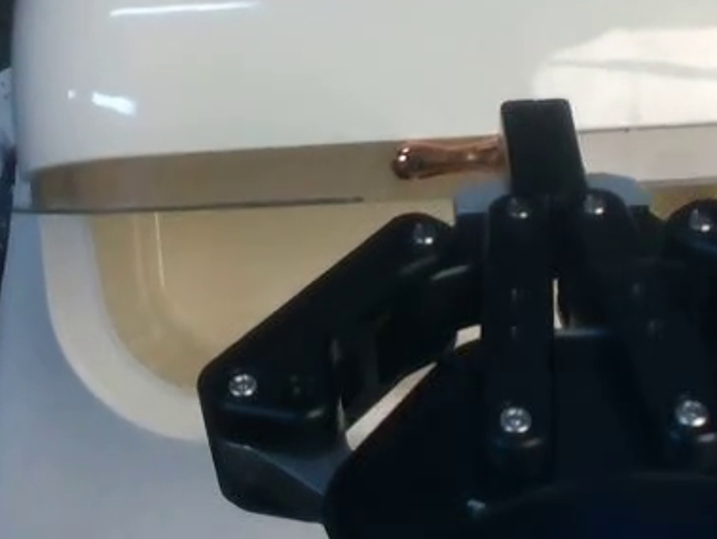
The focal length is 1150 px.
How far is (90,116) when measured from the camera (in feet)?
1.238

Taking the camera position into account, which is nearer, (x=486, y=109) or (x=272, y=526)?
(x=486, y=109)

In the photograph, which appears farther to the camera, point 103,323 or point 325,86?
point 103,323

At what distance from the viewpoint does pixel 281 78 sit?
36.7cm

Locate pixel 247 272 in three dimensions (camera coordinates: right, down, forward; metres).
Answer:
(-0.062, 0.002, 0.642)

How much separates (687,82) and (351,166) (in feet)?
0.354

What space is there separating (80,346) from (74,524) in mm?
195

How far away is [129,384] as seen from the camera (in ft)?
1.662

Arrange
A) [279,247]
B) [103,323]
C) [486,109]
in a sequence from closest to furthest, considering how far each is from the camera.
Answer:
[486,109]
[103,323]
[279,247]

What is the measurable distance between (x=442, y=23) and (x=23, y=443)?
1.329 feet

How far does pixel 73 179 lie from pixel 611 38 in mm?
179

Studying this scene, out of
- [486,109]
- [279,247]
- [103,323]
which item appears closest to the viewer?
[486,109]

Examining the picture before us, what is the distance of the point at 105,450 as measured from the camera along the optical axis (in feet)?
2.151

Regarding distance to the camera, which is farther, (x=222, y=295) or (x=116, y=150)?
(x=222, y=295)

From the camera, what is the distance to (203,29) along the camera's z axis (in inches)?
14.57

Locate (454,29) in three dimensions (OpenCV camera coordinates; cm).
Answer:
(3.0, -7.5, 36.5)

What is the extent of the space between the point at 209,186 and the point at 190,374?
7.72 inches

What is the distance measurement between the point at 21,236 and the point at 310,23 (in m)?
0.332

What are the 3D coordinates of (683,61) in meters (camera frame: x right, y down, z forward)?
(0.101, -0.064, 0.364)

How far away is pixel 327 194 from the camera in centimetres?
37.1

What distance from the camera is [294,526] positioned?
652 millimetres

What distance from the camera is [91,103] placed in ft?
1.237

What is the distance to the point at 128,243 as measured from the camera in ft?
1.984
